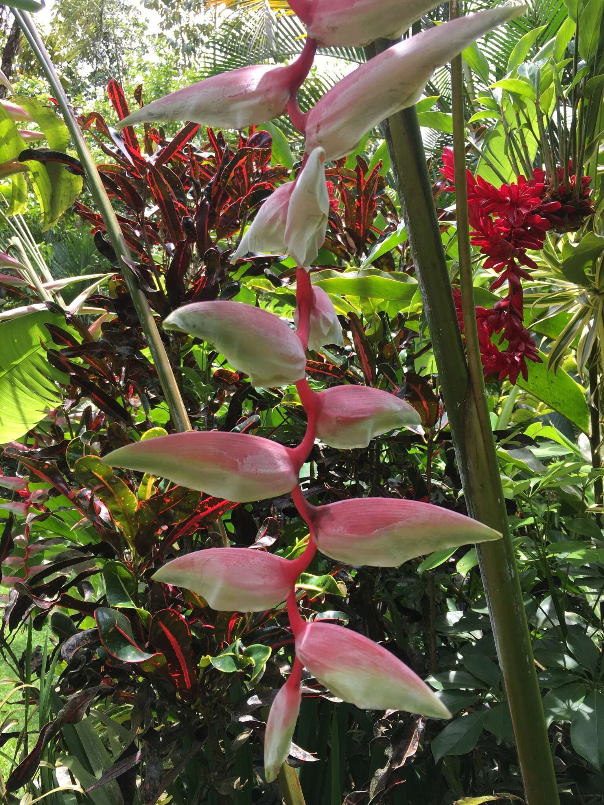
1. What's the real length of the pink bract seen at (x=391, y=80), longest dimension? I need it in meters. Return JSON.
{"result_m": 0.147}
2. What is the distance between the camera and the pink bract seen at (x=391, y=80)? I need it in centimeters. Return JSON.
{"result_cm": 49.9}
